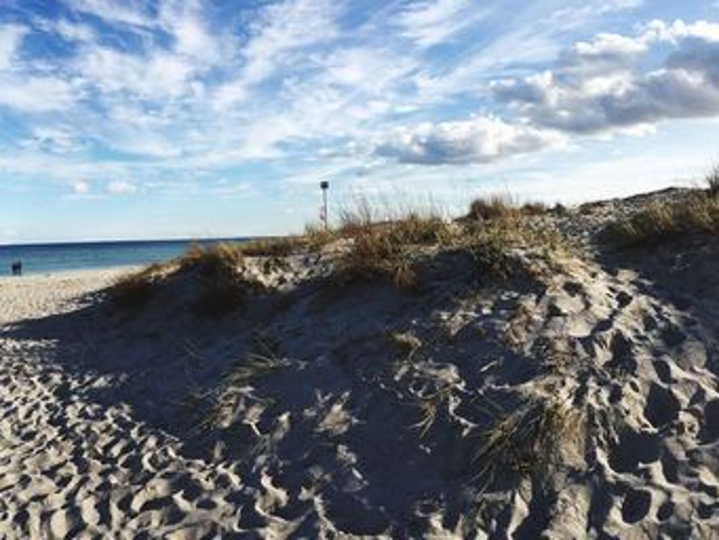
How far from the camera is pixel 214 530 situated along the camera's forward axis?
6069 millimetres

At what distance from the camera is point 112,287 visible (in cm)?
1550

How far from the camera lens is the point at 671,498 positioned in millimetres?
5362

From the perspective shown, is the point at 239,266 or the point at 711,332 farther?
the point at 239,266

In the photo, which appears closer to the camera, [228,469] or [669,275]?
[228,469]

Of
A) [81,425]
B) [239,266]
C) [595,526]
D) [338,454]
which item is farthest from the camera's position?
[239,266]

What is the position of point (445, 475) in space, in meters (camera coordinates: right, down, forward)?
(0.69, 1.64, 6.22)

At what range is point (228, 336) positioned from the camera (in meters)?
11.0

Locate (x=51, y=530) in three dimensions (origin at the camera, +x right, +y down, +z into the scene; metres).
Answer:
(-2.41, 2.05, 6.39)

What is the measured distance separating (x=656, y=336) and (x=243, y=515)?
14.2ft

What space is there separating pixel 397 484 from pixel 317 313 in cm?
419

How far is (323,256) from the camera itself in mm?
12897

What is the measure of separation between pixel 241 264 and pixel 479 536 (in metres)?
8.39

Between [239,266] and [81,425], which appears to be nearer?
[81,425]

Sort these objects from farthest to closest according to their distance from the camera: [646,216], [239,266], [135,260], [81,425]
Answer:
[135,260] > [239,266] > [646,216] > [81,425]

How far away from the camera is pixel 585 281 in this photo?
8.97 metres

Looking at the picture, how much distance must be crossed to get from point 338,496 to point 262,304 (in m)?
5.50

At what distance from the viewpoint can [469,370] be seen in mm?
7599

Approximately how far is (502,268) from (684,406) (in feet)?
10.8

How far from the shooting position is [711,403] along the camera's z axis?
6392 millimetres

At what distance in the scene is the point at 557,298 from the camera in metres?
8.53

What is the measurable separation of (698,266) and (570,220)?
406cm

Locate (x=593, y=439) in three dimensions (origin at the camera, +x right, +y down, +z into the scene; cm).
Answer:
(189, 137, 617)
